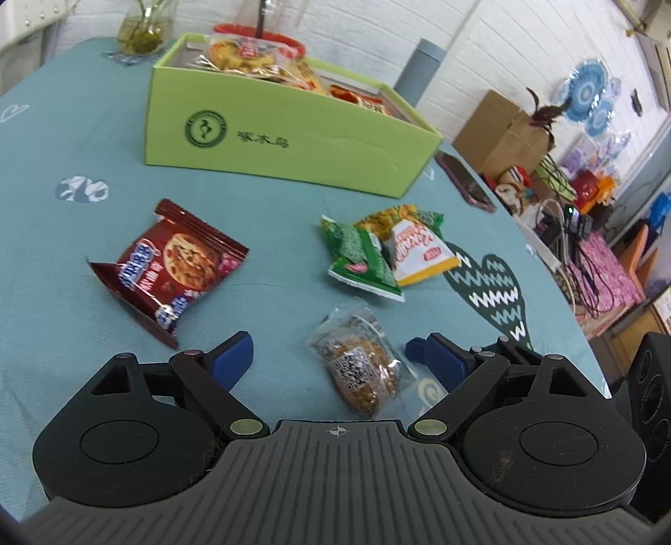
real distance the spot at pixel (x=123, y=309) to the spot at pixel (x=485, y=19) = 97.5 cm
the spot at pixel (x=246, y=481) depth (from camera) = 4.5 cm
line length the spot at pixel (x=503, y=62) to the spot at pixel (x=420, y=152) = 76.3 cm
nearest pick (the spot at pixel (x=476, y=243), the spot at pixel (x=420, y=152)) = The spot at pixel (x=420, y=152)
measured depth of the spot at pixel (x=581, y=333) = 37.5 cm
range the spot at pixel (x=246, y=481) to the spot at pixel (x=476, y=243) = 39.3 cm
distance from camera to the spot at pixel (x=485, y=19) = 59.5 cm
